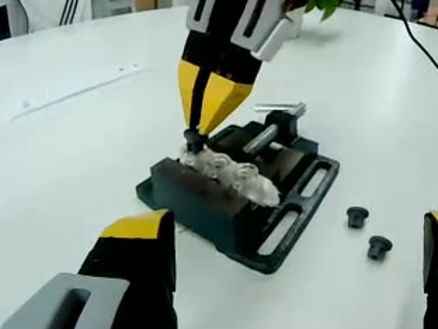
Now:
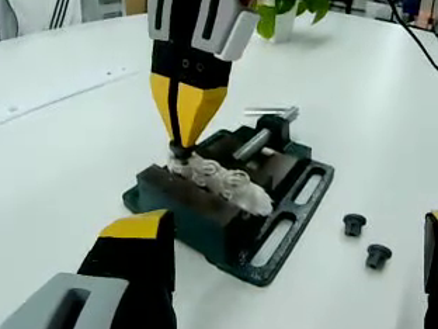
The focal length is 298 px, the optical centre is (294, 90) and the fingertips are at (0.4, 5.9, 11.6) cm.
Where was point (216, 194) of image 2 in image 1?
[227, 186]
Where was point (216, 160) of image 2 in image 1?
[227, 154]
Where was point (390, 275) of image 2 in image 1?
[390, 266]
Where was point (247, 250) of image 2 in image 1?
[255, 240]
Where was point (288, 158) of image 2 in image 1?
[295, 152]
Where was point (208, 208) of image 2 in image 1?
[219, 199]
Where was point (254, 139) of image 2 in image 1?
[263, 134]
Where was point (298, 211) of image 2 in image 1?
[304, 203]
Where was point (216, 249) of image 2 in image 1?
[226, 238]
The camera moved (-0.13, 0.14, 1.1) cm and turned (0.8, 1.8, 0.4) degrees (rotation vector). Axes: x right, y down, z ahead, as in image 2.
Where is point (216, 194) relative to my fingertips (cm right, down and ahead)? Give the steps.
Match in image 1: (227, 186)
Lens distortion: too large to triangulate
Depth by eye: about 18.8 cm
Right of the camera: about -5.3 cm
Down from the camera: about 7.1 cm
Offset = (right, down, depth) - fingertips = (-5.3, 7.1, 18.8) - (0.4, 5.9, 11.6) = (-5.7, 1.2, 7.2) cm
Would closing now pinch that exact spot? no
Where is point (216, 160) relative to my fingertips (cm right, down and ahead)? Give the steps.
Match in image 1: (227, 154)
Lens distortion: small
Without the rotation = (227, 154) rotated by (-0.8, -1.8, -0.4) degrees = (217, 159)
Parallax in x = 217 - 216 = 1 px, too small to triangulate
Depth by eye: about 23.0 cm
Right of the camera: about -6.3 cm
Down from the camera: about 5.7 cm
Offset = (right, down, depth) - fingertips = (-6.3, 5.7, 23.0) - (0.4, 5.9, 11.6) = (-6.7, -0.2, 11.4) cm
Would closing now pinch that exact spot? no
